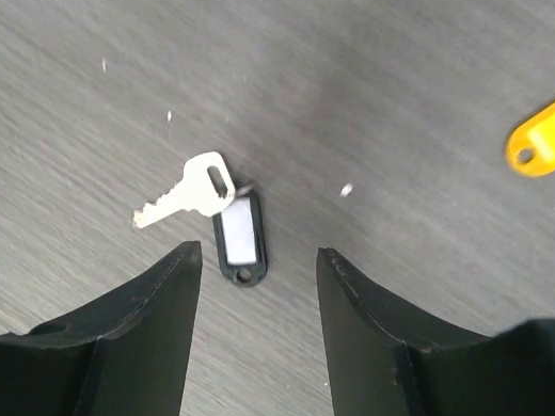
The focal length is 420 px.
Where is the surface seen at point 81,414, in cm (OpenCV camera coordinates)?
(-2.8, 3.0, 5.9)

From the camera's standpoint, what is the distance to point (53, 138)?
18.4 cm

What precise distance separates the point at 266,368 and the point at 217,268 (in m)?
0.057

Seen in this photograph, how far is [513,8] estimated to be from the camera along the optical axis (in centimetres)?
14.8

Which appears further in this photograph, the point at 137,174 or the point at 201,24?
the point at 137,174

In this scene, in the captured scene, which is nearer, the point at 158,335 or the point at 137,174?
the point at 158,335

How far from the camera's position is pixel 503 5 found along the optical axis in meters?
0.148

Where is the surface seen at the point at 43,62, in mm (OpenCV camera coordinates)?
(-101, -63, 175)

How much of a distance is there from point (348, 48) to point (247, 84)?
0.136ft

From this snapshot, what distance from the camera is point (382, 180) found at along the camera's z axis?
171mm

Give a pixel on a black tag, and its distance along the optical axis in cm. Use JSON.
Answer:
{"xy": [239, 234], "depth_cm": 18.2}

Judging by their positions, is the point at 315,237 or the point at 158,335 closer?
the point at 158,335

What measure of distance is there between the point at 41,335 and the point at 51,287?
16.2 cm

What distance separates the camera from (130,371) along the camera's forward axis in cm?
7.3

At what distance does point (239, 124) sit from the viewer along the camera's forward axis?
6.75 inches

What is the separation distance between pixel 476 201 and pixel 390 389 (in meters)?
0.125

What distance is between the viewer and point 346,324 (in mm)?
97

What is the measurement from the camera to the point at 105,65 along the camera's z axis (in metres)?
0.172
